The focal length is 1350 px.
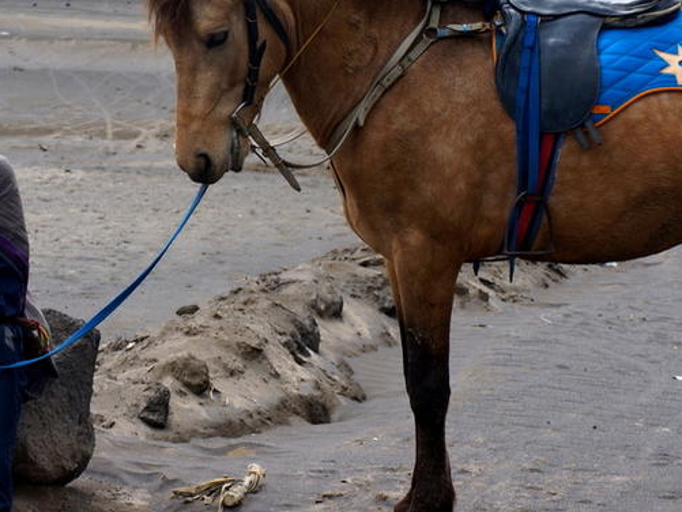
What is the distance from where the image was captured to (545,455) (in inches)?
250

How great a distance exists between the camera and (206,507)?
18.4 ft

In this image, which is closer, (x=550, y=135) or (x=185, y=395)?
(x=550, y=135)

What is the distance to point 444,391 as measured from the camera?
5199mm

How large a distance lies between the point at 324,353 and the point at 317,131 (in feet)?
9.80

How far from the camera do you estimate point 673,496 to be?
5.80m

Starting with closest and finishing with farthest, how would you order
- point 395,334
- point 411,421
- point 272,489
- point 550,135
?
point 550,135 → point 272,489 → point 411,421 → point 395,334

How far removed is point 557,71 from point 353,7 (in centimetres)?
84

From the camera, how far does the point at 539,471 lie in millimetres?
6119

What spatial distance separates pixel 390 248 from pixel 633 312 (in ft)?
15.9

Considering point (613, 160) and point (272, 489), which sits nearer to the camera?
point (613, 160)

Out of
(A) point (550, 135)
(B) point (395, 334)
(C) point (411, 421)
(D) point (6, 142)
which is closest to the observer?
(A) point (550, 135)

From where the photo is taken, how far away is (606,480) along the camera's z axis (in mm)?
6009

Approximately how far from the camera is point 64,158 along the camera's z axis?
1526cm

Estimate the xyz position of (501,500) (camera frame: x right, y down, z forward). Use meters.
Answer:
(0.68, 1.04, 5.76)

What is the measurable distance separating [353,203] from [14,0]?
3070 centimetres

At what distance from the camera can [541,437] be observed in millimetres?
6642

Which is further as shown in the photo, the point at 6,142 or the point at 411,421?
the point at 6,142

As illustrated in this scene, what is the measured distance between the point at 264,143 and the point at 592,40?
1310 millimetres

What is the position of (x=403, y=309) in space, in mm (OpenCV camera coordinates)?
(239, 205, 5158)

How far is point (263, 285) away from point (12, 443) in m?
3.96

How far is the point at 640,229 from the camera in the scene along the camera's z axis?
509 cm

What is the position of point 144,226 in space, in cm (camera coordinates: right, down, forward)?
(-174, -26, 1200)
